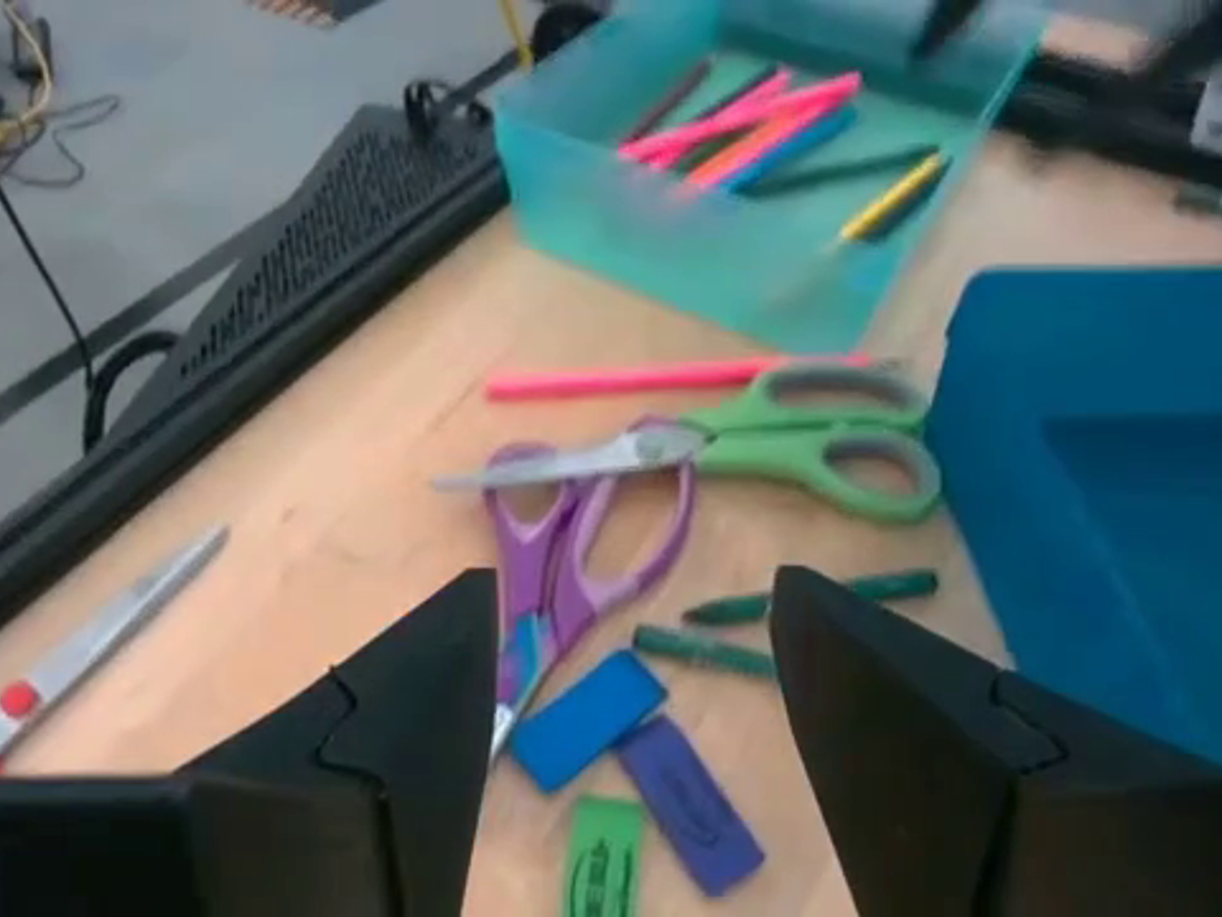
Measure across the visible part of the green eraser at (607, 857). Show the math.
Real span ≈ 1.9 cm
Endpoints: (569, 854), (640, 861)
Apparent span = √((640 - 569)² + (861 - 854)²) = 71 px
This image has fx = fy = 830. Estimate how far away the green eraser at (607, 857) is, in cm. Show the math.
Distance from the camera = focal length · real span / apparent span = 830 · 1.9 / 71 = 22.2 cm
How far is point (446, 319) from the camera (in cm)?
36.4
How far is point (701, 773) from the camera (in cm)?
23.4
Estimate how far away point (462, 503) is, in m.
0.30
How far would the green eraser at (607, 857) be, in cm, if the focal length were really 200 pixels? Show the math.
Distance from the camera = focal length · real span / apparent span = 200 · 1.9 / 71 = 5.4 cm
